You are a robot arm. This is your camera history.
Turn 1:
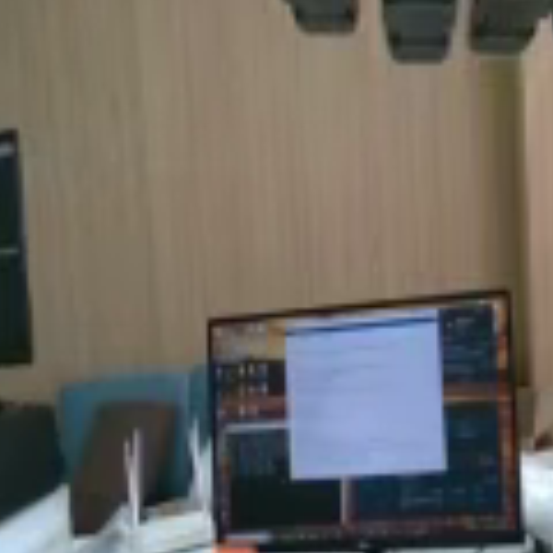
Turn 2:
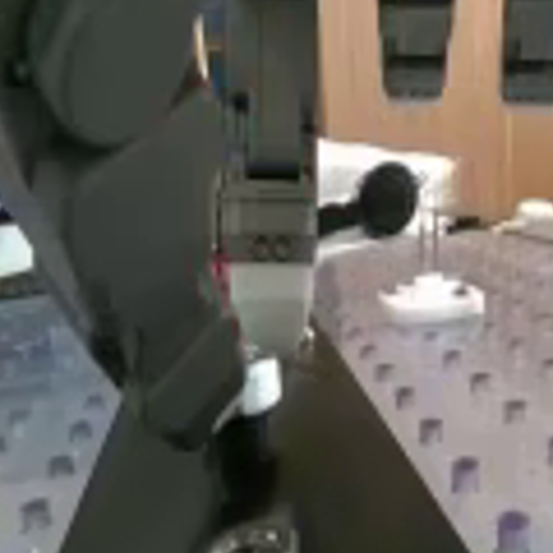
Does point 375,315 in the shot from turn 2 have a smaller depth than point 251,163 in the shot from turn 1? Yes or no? yes
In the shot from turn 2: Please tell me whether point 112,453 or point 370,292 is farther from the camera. point 370,292
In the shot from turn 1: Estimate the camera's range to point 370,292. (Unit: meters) approximately 2.73 m
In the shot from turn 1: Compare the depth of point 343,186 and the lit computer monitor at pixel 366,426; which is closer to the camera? the lit computer monitor at pixel 366,426
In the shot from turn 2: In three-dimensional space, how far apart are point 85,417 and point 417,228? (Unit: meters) approximately 1.02 m
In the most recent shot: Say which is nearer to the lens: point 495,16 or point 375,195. point 375,195
